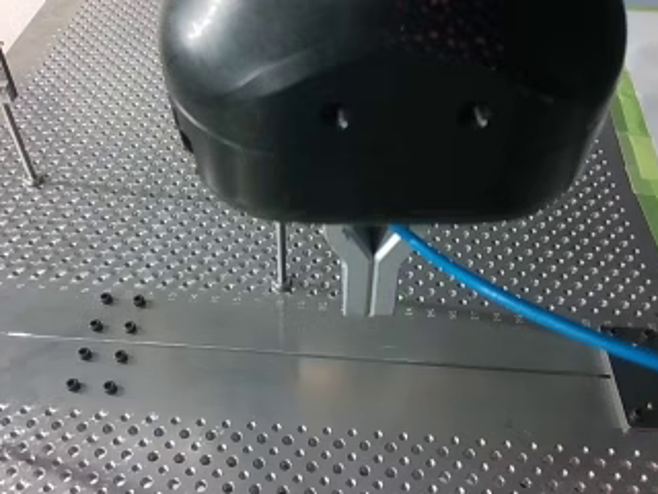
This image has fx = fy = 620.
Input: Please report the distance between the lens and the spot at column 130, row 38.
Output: about 0.894 m
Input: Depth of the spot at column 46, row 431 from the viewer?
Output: about 0.481 m
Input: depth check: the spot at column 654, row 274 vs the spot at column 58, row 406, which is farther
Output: the spot at column 654, row 274
